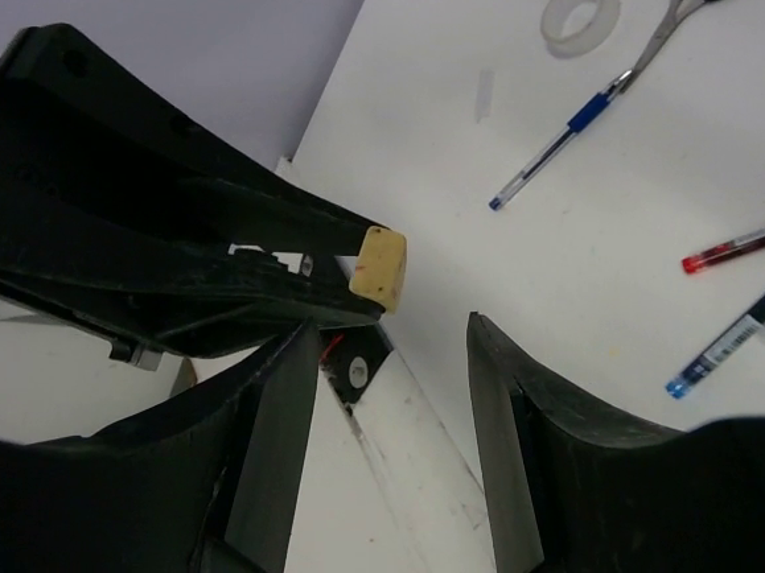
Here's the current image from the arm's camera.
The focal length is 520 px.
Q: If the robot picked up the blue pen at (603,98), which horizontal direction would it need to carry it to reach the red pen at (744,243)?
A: Right.
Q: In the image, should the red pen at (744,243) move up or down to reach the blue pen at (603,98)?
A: Up.
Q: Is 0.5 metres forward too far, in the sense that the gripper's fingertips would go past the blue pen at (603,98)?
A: Yes.
